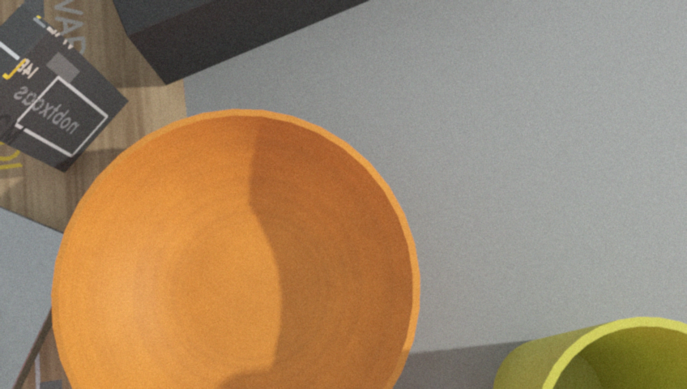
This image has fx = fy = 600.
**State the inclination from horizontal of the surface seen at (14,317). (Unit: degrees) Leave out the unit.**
0

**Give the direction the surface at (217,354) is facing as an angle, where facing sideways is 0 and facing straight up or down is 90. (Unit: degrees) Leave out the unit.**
84

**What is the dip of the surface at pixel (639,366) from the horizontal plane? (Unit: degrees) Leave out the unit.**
83

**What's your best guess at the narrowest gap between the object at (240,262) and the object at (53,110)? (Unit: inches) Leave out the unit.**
1.4

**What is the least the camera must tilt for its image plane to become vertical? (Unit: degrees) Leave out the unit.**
79

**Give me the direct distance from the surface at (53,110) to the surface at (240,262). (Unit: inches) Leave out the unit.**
4.3

